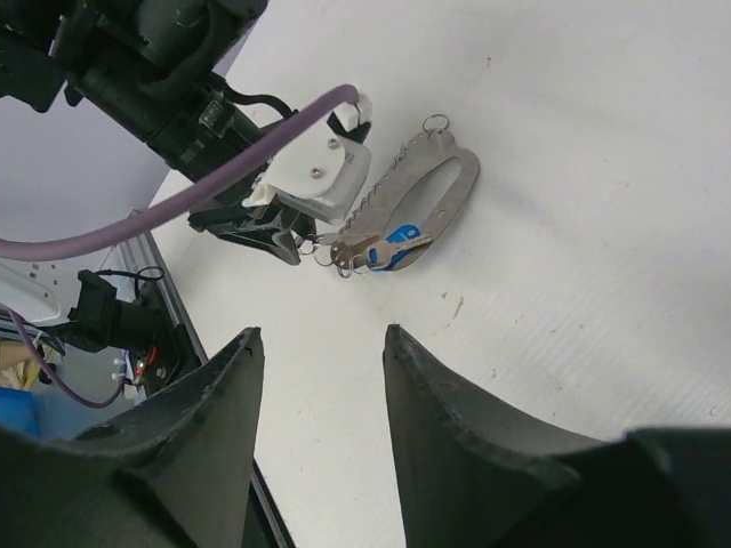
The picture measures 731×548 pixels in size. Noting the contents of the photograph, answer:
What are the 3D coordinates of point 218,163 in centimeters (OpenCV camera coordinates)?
(-9.0, -6.8, 29.7)

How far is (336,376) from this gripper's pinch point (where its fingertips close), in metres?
0.28

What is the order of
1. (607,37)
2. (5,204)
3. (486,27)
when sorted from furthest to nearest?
(5,204), (486,27), (607,37)

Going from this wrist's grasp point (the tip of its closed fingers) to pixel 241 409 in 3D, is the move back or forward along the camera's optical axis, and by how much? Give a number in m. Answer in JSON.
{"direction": "back", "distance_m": 0.045}

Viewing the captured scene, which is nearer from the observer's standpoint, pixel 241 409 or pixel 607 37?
pixel 241 409

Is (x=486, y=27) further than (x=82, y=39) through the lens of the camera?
Yes

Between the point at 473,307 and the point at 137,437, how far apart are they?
1.023 feet

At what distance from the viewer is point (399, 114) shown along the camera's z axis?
47.6cm

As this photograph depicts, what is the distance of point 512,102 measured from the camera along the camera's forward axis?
395 mm

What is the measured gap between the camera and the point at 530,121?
14.89 inches

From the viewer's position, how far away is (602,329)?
11.82 inches

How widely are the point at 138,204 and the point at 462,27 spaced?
636mm

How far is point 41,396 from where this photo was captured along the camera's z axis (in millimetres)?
884

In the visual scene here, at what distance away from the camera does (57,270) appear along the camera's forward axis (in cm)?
56.8

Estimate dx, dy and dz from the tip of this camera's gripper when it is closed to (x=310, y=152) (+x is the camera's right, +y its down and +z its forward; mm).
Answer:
(-17, -85, 117)

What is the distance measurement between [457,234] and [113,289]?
471 mm

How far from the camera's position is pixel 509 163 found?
0.38 meters

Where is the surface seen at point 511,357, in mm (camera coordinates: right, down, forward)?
(95, 55, 330)

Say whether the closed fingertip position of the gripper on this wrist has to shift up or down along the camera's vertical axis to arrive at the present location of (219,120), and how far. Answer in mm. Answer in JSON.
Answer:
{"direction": "up", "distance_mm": 111}

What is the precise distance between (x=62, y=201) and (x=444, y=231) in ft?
2.27

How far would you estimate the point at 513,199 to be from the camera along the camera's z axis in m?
0.37

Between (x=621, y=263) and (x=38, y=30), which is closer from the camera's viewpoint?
(x=38, y=30)

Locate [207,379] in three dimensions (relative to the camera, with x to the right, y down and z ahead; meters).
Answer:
(-0.032, 0.021, 0.098)

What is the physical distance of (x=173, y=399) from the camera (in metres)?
0.09

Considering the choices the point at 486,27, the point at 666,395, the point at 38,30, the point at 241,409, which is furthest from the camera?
the point at 486,27

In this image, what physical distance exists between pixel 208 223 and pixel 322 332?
0.15 meters

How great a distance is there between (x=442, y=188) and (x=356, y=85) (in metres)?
0.20
